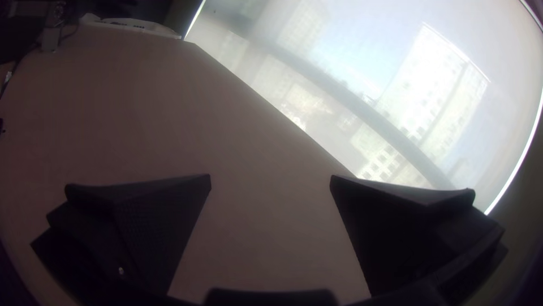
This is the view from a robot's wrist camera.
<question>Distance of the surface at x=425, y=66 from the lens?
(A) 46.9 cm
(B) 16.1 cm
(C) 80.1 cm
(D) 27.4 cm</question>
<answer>A</answer>
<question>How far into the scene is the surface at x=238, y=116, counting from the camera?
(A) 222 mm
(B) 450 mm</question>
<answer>B</answer>
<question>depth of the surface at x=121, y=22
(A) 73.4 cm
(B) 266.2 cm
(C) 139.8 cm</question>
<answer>A</answer>
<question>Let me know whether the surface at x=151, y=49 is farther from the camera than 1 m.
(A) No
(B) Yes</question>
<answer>A</answer>
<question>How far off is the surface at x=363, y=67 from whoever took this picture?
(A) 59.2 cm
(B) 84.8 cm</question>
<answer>A</answer>
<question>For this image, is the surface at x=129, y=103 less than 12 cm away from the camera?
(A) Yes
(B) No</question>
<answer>B</answer>
